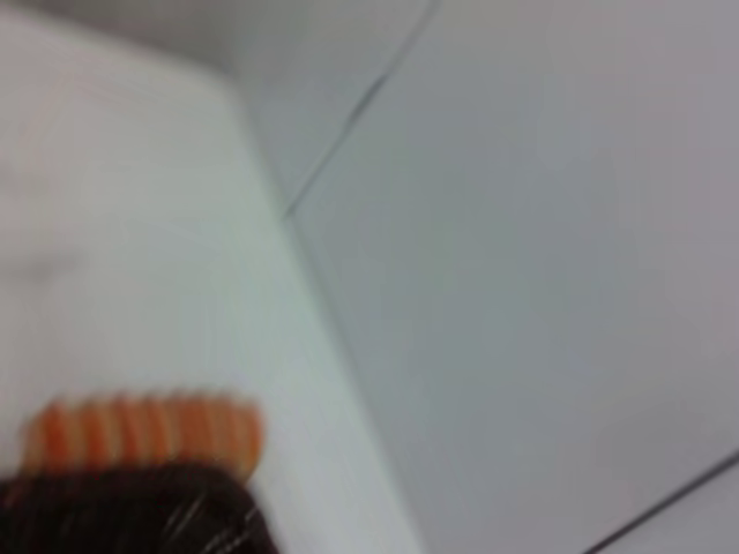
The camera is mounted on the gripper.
Q1. Could you estimate how far the bread at (144, 431) is from the camera? No need to be exact.
A1. about 42 centimetres

Q2. Is it the case that pixel (42, 70) is closer to the camera than pixel (426, 286)? Return a boolean.
A2. false

Q3. How far back from the lens is pixel (104, 309)? No need to be exact.
A3. about 53 centimetres

Q4. What's the depth of pixel (141, 125) in this frame? No need to be exact.
A4. about 67 centimetres

